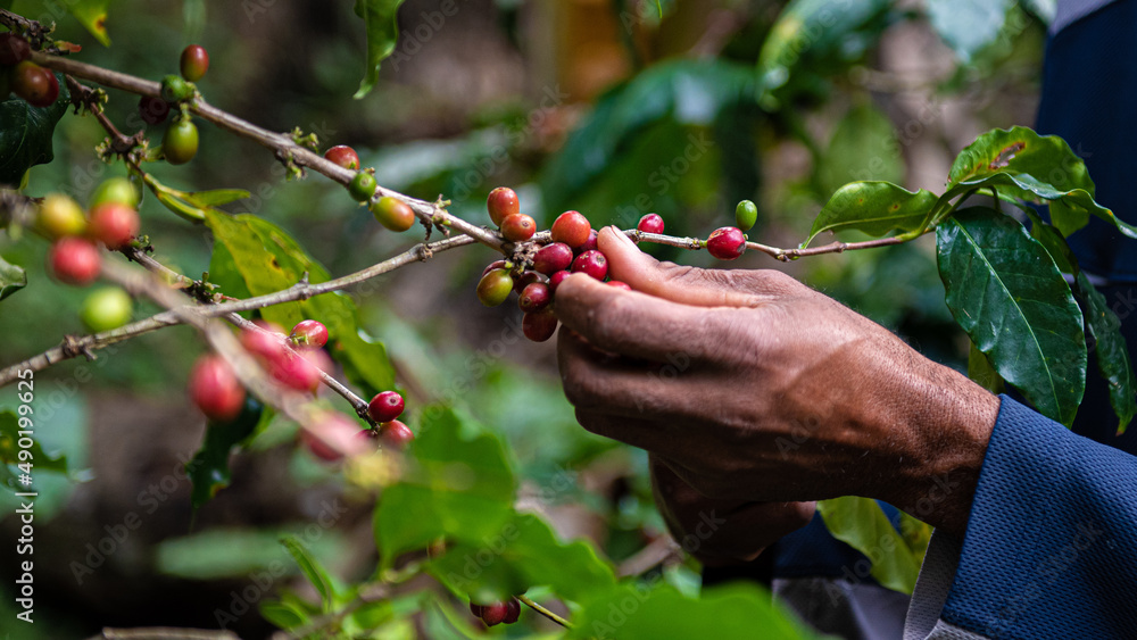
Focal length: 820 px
depth reading for the coffee cherry at (216, 389) (centimeters): 18.6
which farther point (789, 439) or point (429, 514): point (789, 439)
the green leaf at (1015, 307) z-depth (centimeters): 28.3
point (926, 215) depth estimate (centimeters): 29.5
estimated 3D distance, the green leaf at (1015, 307) to the coffee cherry at (216, 389) (centimeters): 25.3
point (216, 463) range from camera (centimeters): 31.4
